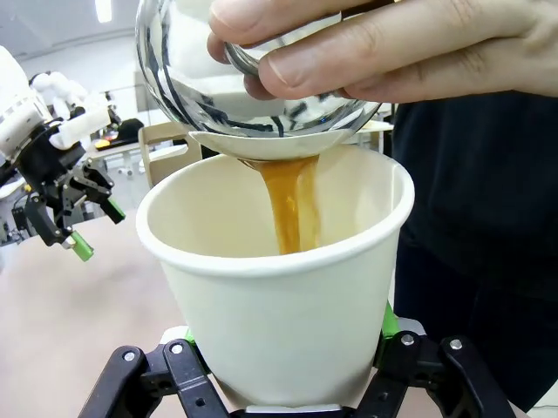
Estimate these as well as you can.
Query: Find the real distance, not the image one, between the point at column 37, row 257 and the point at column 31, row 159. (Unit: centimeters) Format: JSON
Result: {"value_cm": 37.1}
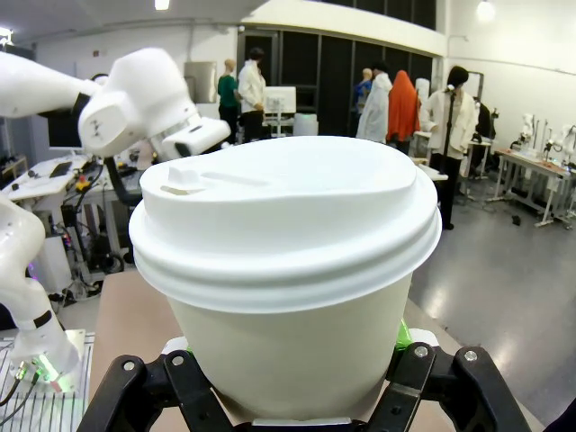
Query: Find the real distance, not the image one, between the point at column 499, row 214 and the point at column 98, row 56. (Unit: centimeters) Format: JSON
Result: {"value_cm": 708.6}
